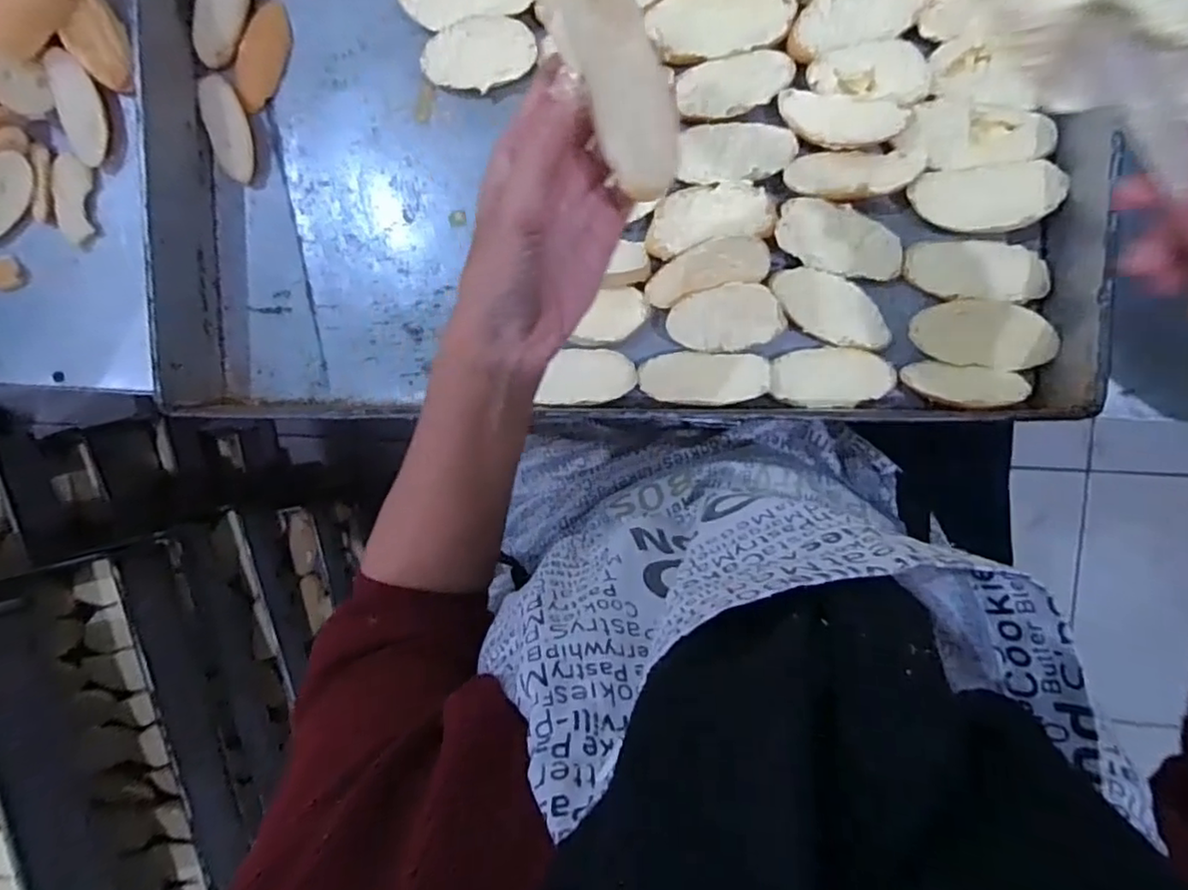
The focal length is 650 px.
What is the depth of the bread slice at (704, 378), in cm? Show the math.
Endpoints: (638, 376), (769, 382)
True size: about 9.2 cm
Apparent size = sqrt((769 - 638)^2 + (382 - 376)^2) = 131 px
Depth = focal length * true size / apparent size = 650 * 9.2 / 131 = 45.6 cm
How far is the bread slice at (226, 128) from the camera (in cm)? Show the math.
Endpoints: (210, 73), (247, 185)
True size: about 8.9 cm
Apparent size = sqrt((247 - 210)^2 + (185 - 73)^2) = 118 px
Depth = focal length * true size / apparent size = 650 * 8.9 / 118 = 49.0 cm
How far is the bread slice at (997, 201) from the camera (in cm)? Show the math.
Endpoints: (909, 201), (1070, 182)
True size: about 10.5 cm
Apparent size = sqrt((1070 - 909)^2 + (201 - 182)^2) = 162 px
Depth = focal length * true size / apparent size = 650 * 10.5 / 162 = 42.1 cm
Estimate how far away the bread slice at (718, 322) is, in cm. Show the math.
Endpoints: (668, 336), (778, 304)
True size: about 7.9 cm
Apparent size = sqrt((778 - 668)^2 + (336 - 304)^2) = 115 px
Depth = focal length * true size / apparent size = 650 * 7.9 / 115 = 44.7 cm
